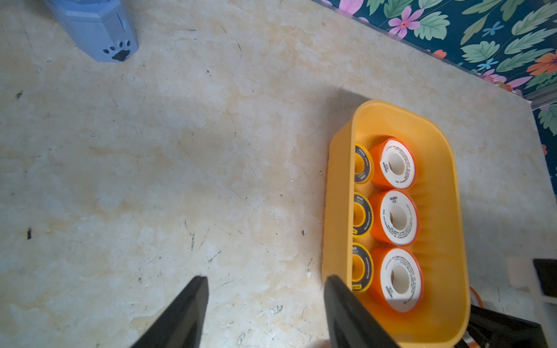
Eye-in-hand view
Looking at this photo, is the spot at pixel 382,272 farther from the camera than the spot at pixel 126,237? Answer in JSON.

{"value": true}

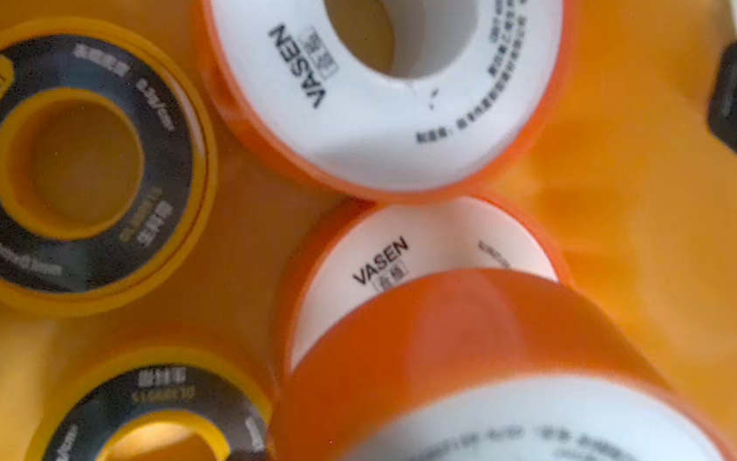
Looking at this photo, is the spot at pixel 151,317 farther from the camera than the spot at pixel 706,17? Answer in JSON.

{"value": true}

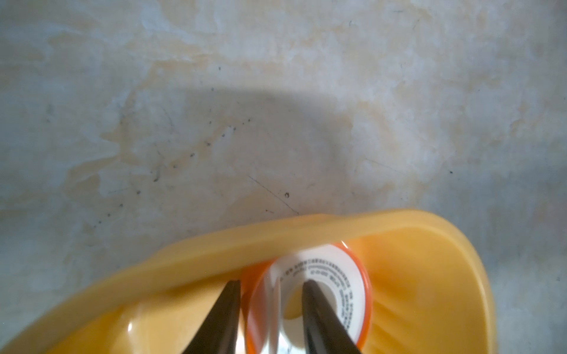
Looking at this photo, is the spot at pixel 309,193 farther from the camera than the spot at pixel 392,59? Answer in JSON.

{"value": false}

